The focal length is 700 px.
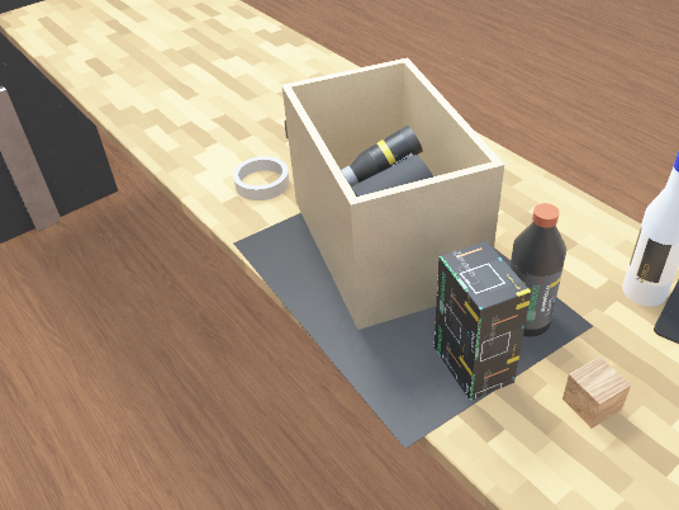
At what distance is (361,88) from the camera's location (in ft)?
3.450

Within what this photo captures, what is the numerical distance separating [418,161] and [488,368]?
289 millimetres

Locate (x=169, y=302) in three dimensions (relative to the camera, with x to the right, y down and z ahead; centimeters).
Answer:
(-52.2, 14.5, 215.1)

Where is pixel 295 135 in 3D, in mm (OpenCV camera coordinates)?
(-64, -174, 1013)

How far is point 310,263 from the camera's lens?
1.057 m

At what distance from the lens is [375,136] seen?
44.04 inches

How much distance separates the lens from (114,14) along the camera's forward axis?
1760 mm

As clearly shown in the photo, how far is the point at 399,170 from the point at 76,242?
174.4cm

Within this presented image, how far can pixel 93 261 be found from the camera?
2305 mm

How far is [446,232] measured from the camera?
89.0cm

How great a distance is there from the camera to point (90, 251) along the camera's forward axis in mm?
2343

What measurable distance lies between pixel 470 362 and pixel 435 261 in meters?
0.156

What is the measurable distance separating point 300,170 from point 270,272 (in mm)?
159

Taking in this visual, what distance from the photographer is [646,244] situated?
0.899m

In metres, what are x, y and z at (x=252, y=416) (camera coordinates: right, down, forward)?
(-0.226, 0.421, 1.833)

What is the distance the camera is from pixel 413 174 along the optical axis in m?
0.927

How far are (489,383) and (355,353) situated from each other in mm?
181

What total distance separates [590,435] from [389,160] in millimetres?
434
